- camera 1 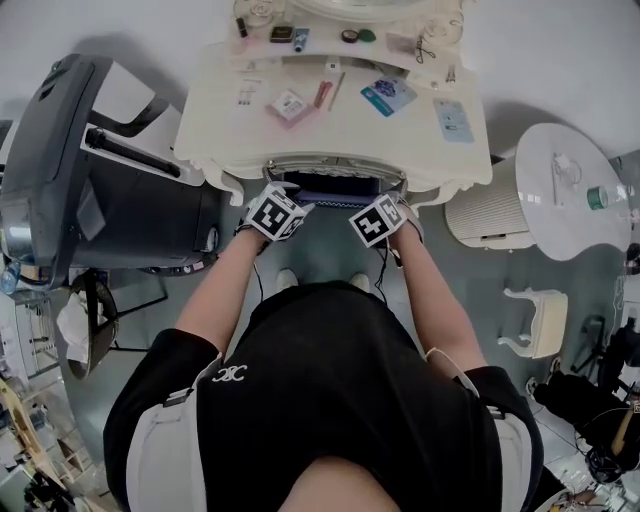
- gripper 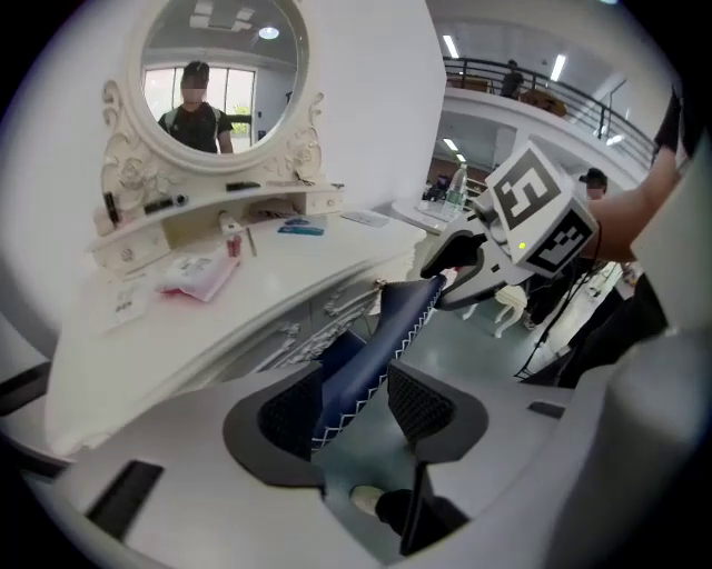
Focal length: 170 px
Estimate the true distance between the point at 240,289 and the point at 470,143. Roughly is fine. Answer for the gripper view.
568 cm.
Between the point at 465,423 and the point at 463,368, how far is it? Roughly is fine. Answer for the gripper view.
127 cm.
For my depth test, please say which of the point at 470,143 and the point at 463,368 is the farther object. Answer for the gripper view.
The point at 470,143.
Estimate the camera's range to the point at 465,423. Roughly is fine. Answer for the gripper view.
4 cm.
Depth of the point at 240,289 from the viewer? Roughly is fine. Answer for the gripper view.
22 cm.
